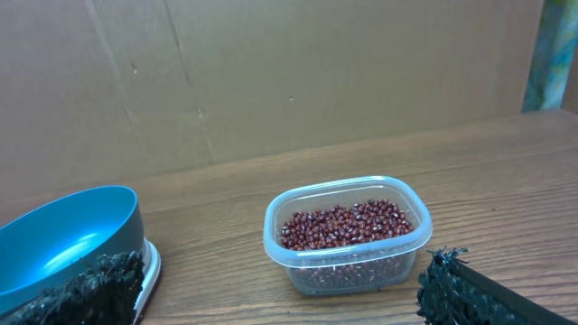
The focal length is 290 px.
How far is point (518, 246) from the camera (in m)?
0.308
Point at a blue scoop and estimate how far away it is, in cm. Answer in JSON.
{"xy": [85, 226], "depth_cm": 38.3}
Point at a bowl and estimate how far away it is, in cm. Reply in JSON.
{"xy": [359, 267], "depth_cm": 26.3}
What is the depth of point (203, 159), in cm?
65.5
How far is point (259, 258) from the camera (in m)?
0.361
